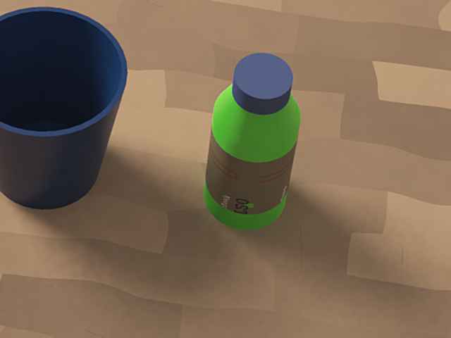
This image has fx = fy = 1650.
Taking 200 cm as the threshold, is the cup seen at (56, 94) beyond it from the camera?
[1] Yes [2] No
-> [2] No
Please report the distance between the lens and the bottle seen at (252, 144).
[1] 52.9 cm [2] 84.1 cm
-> [2] 84.1 cm
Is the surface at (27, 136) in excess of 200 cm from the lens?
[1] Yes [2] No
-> [2] No
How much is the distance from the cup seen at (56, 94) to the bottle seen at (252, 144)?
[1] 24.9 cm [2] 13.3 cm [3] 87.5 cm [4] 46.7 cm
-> [2] 13.3 cm
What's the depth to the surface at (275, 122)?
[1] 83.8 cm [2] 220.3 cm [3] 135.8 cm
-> [1] 83.8 cm
